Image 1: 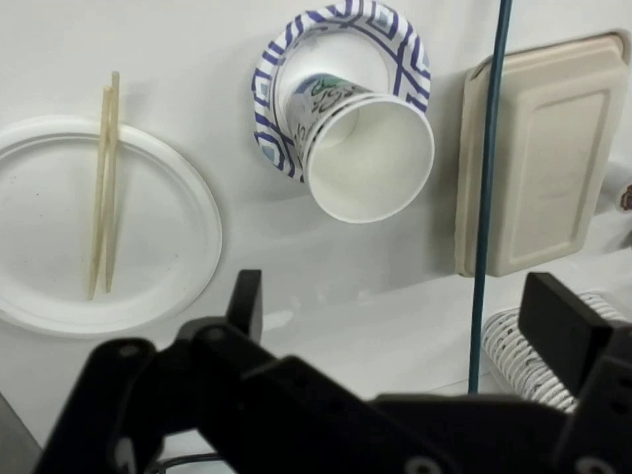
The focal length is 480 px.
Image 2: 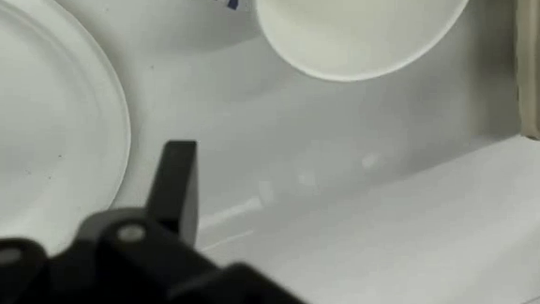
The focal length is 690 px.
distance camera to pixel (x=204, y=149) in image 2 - 0.430 m
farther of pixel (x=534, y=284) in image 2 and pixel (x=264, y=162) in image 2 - pixel (x=534, y=284) in image 2
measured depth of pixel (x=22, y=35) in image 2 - 0.343 m
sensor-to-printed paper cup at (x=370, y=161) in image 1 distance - 0.394 m
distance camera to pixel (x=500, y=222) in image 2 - 0.571 m
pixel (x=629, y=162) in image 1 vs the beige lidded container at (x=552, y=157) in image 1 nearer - the beige lidded container at (x=552, y=157) in image 1
